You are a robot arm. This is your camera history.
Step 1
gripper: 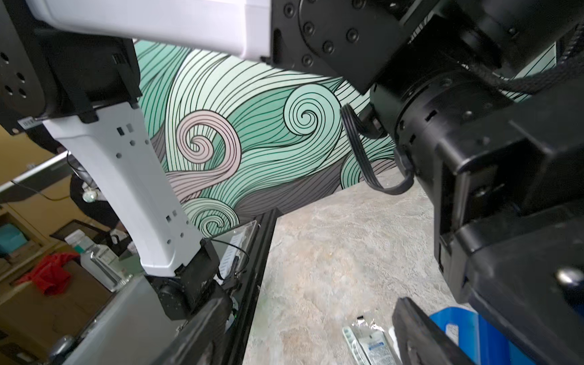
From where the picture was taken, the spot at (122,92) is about 244mm away.
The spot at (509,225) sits 73mm from the camera.
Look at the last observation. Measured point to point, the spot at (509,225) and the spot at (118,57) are 323mm apart.
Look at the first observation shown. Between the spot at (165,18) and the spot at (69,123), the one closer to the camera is the spot at (165,18).
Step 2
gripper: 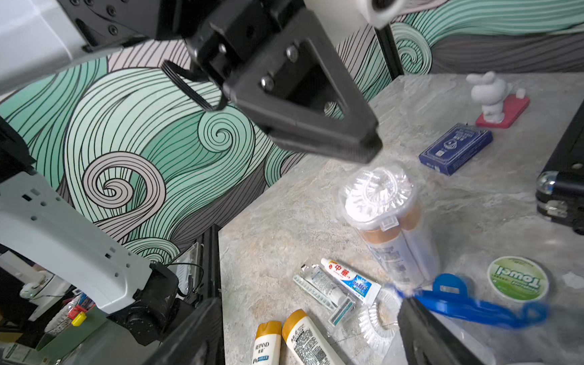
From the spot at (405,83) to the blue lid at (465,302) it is 601mm.
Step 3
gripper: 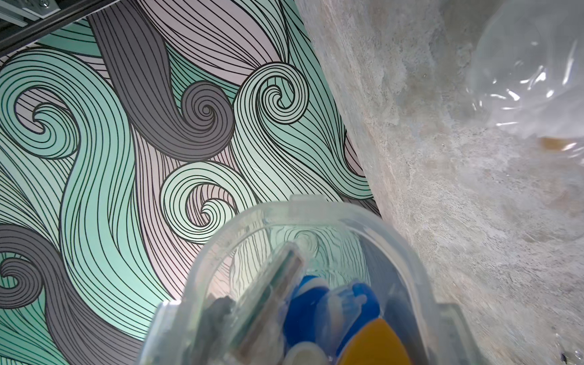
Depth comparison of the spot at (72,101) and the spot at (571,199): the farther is the spot at (72,101).
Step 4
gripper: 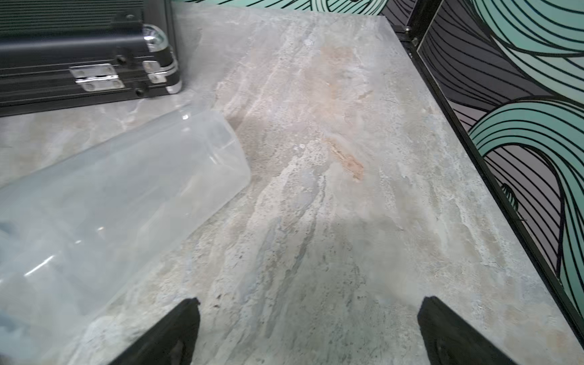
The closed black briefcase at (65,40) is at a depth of 202mm.
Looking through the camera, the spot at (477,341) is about 67mm away.
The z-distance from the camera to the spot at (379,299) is 178mm.
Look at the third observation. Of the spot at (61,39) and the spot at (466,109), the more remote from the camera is the spot at (61,39).
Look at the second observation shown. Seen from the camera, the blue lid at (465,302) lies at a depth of 218mm.
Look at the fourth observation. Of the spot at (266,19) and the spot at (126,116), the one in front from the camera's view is the spot at (126,116).
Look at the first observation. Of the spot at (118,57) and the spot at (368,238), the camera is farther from the spot at (368,238).
